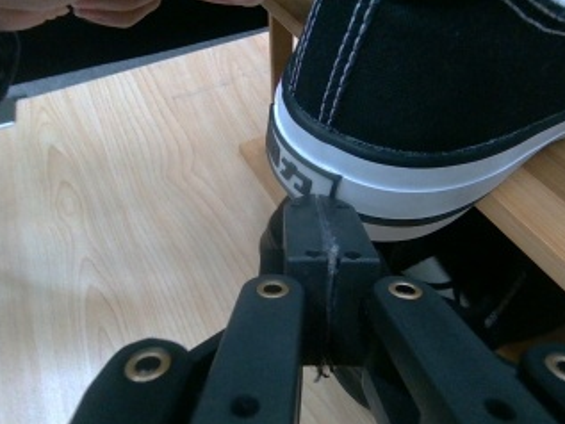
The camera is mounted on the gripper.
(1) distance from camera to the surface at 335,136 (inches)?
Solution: 4.3 inches
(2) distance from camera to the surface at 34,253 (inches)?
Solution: 13.0 inches
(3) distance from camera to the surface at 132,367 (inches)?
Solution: 2.3 inches
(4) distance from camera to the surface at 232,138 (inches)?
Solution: 16.4 inches
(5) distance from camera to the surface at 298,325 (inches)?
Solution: 2.6 inches
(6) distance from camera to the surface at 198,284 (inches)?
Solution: 12.5 inches
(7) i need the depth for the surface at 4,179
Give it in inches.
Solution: 14.9 inches
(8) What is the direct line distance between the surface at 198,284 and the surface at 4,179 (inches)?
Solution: 9.3 inches
